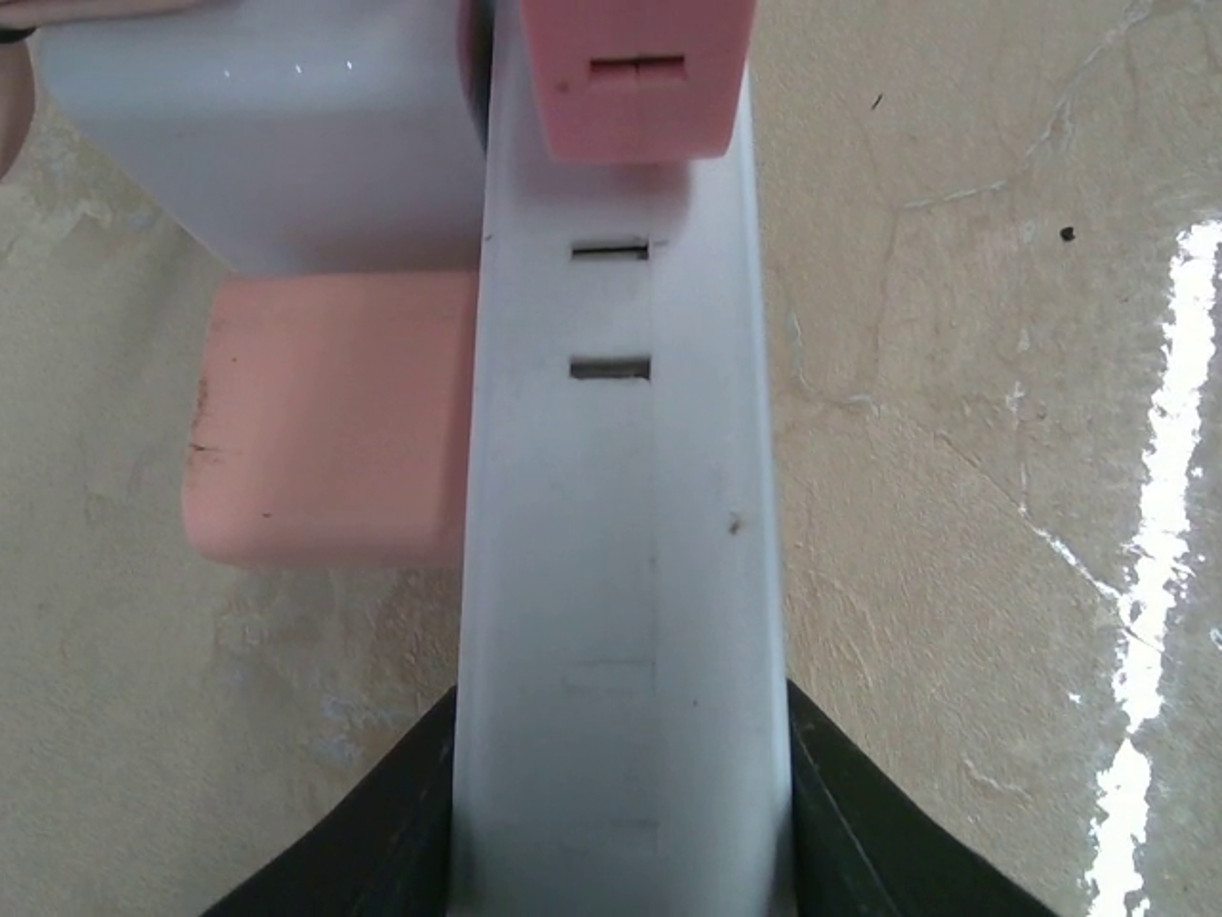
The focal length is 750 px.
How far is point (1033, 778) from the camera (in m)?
0.134
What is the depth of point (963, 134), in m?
0.163
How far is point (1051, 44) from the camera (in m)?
0.163
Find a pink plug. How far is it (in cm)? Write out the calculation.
Pixel: (638, 77)
Endpoints: (535, 82), (741, 82)
Span in the image = 741 − 535 = 206 px
Actual span ≈ 1.8 cm
Depth = focal length × actual span / span in the image = 750 × 1.8 / 206 = 6.6 cm
